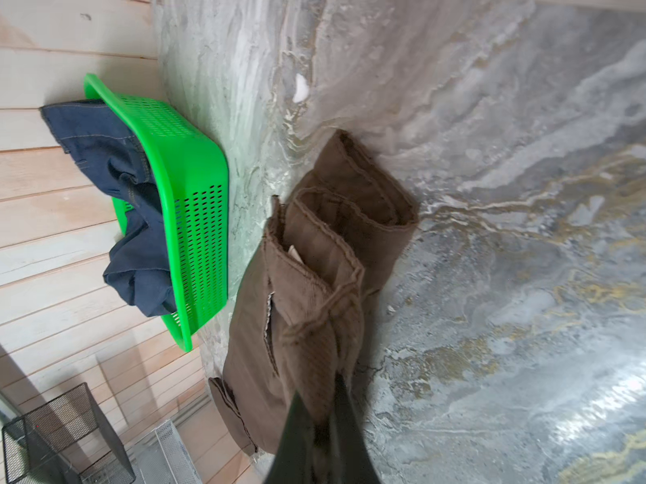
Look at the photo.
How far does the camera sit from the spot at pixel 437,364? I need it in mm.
225 mm
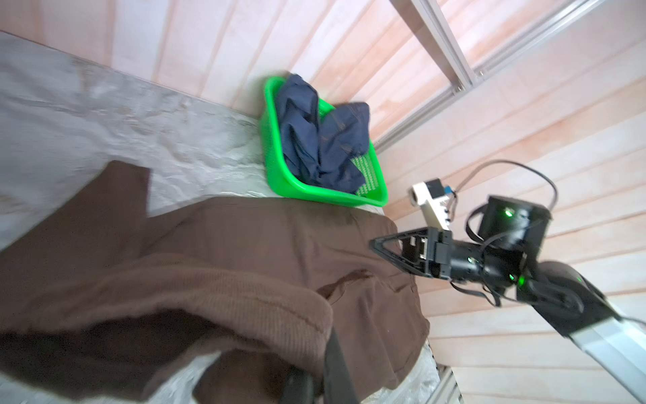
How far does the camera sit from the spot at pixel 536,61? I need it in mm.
579 mm
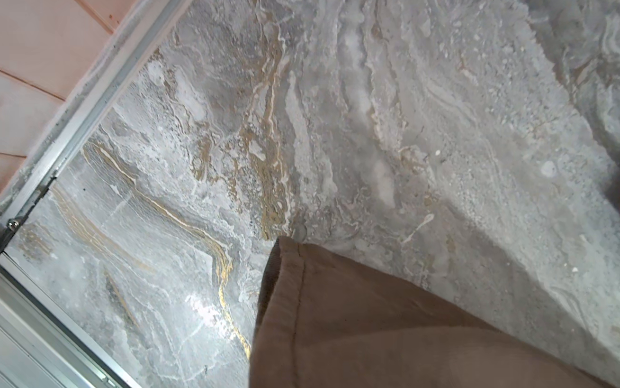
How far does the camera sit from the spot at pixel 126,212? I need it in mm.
232 mm
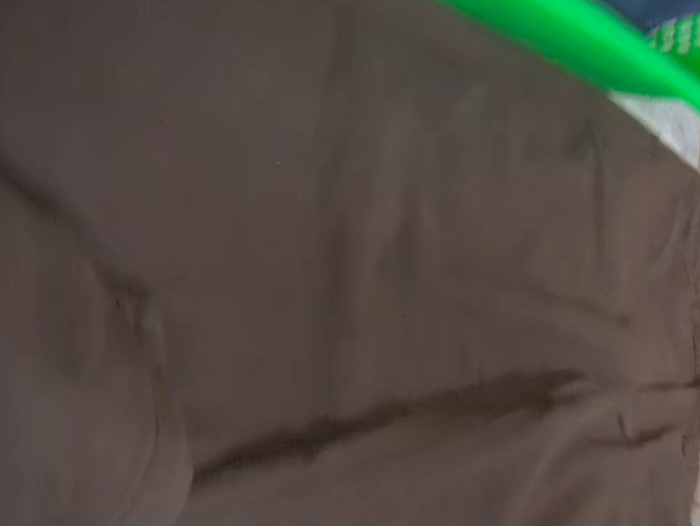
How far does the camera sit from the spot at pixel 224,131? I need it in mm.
292 mm
